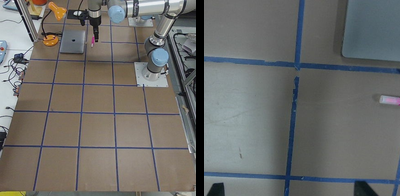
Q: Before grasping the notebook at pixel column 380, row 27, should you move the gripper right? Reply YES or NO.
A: YES.
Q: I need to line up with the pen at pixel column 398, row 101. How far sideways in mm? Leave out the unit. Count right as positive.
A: 235
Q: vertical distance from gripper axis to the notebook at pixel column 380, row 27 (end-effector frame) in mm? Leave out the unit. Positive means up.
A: 184
